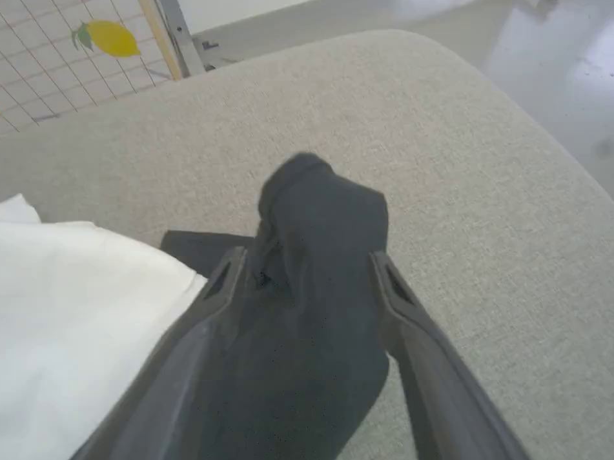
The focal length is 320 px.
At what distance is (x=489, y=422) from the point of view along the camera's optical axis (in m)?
0.058

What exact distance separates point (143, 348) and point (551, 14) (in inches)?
54.70

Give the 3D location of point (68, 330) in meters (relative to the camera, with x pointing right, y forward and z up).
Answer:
(-0.126, 0.161, -0.053)

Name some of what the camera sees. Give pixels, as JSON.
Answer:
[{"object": "black sleeve", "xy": [321, 211]}]

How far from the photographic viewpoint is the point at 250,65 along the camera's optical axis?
1.055 ft

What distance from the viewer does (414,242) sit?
0.700 feet

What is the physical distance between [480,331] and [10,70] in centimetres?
91.7

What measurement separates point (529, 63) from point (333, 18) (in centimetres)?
57.6

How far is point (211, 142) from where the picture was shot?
25.5 centimetres

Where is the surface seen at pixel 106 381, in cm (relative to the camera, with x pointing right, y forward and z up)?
(-10.2, 15.6, -7.8)

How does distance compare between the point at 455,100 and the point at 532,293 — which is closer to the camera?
the point at 532,293

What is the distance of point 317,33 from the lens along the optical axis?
0.950 metres

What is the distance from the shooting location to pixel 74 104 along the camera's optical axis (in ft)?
2.344

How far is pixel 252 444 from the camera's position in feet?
0.482

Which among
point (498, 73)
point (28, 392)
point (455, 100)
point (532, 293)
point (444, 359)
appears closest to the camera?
point (444, 359)

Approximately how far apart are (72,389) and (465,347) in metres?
0.210

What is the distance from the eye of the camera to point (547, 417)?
6.56 inches

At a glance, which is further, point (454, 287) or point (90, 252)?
point (454, 287)
